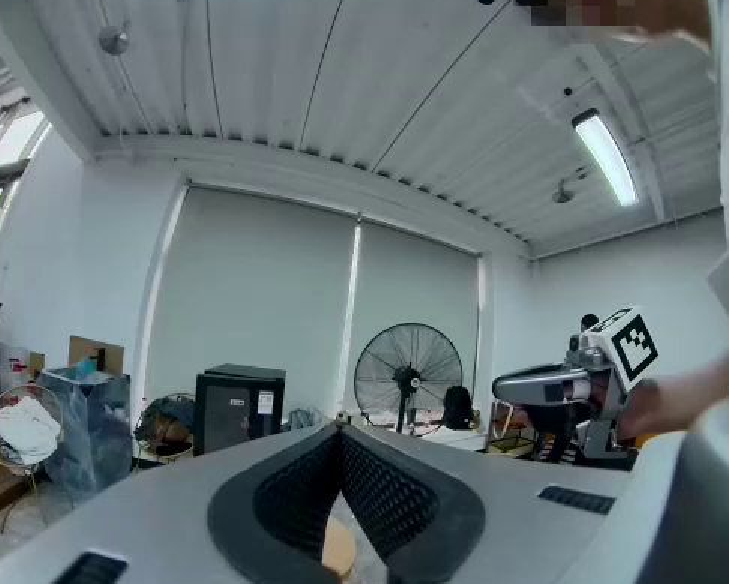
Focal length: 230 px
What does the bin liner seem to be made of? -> It seems to be made of thin, translucent plastic.
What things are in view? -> There are gripper jaws, another hand-held gripper with a marker cube, a fan, a black cabinet, a lined bin, window blinds and a ceiling light.
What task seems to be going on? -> Someone seems to be handling a gripper device with a marker cube, perhaps to record a demonstration, but the exact task isn't clear.
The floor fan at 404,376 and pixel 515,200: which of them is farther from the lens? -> pixel 515,200
